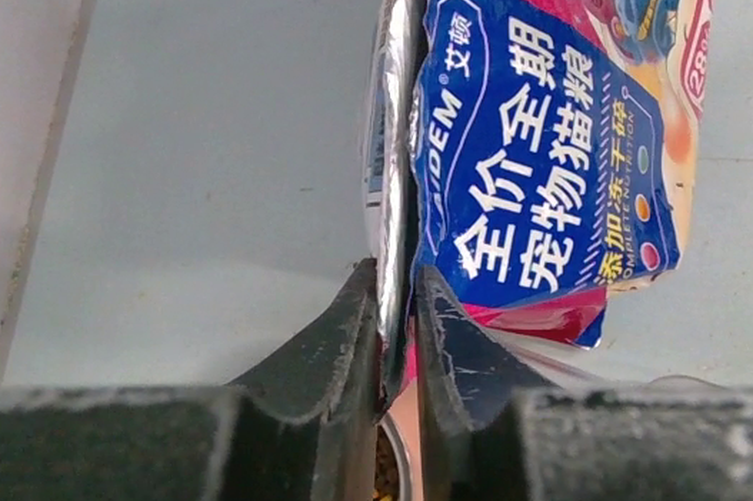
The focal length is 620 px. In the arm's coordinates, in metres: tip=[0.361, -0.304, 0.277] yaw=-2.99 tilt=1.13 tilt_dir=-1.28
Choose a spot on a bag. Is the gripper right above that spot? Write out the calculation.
Bag: pixel (537, 144)
Going straight down, the gripper lands at: (516, 317)
Gap right in the image: about 0.033 m
Gap up in the image: about 0.046 m
Image right, in the arm's axes = (cos(yaw), sin(yaw)) = (cos(-2.99), sin(-2.99)) = (-0.989, -0.151)
Image up, in the arm's axes = (-sin(yaw), cos(yaw)) = (0.151, -0.989)
Move = gap right * image right + gap up * image up = 0.033 * (-0.989, -0.151) + 0.046 * (0.151, -0.989) = (-0.026, -0.050) m
Target = tip + move = (0.361, -0.304) + (-0.026, -0.050) = (0.335, -0.354) m
Length of the move = sqrt((-0.026)^2 + (-0.050)^2) = 0.056 m
Lined up (within 0.02 m)? 0.056 >= 0.02, so no
